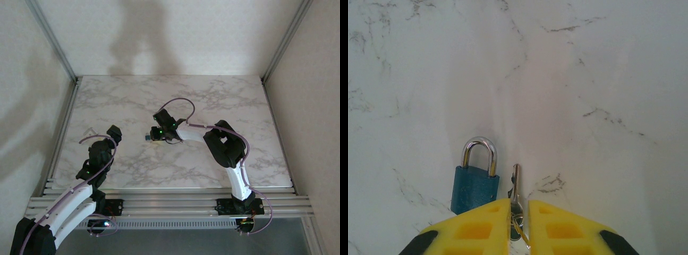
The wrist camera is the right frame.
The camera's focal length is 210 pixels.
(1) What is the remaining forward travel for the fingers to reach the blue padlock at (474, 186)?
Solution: 1.2cm
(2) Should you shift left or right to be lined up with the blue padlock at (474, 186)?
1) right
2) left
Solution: 2
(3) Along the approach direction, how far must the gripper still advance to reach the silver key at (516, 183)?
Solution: 1.4cm
